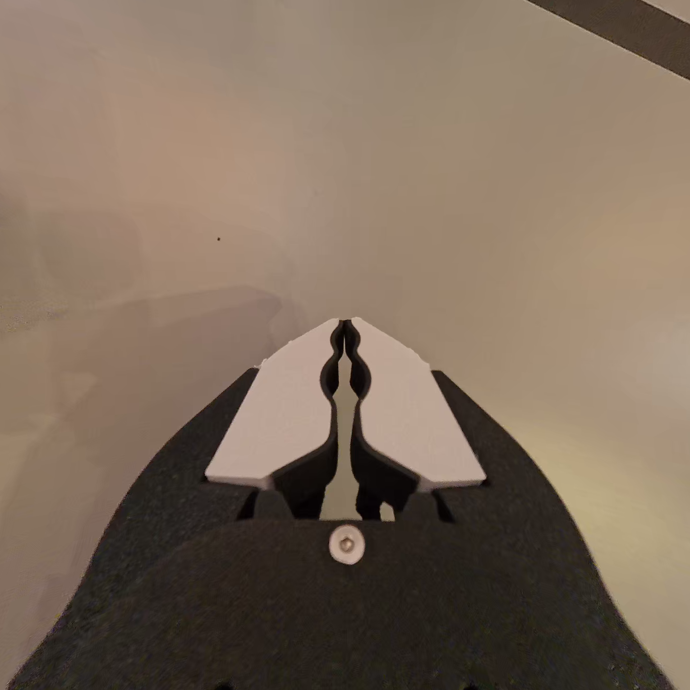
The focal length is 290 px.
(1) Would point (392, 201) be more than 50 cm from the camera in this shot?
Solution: No
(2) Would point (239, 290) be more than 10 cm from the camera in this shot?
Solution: Yes
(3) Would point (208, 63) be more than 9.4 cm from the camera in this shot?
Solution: Yes
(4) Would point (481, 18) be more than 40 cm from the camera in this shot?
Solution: No
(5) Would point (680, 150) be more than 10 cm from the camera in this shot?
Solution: Yes
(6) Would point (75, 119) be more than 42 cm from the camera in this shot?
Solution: No
